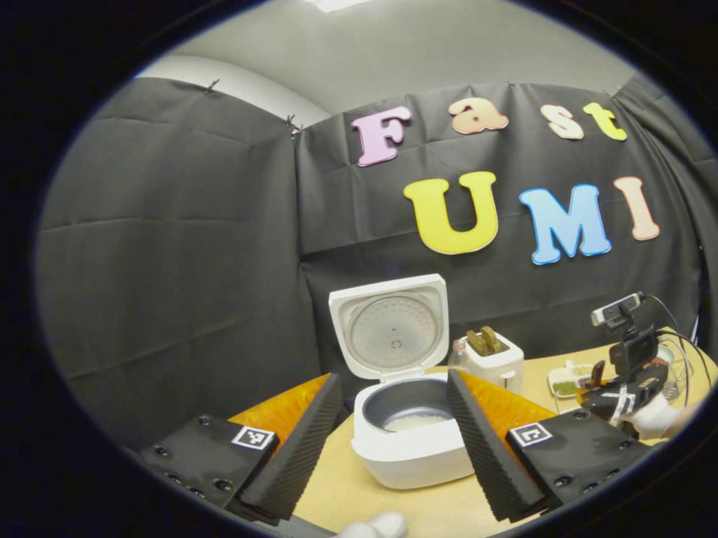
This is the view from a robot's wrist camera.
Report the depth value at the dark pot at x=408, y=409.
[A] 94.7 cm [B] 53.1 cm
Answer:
[B]
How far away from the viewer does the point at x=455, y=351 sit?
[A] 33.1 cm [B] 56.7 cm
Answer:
[B]
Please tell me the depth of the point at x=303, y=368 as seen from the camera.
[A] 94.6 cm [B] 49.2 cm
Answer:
[A]
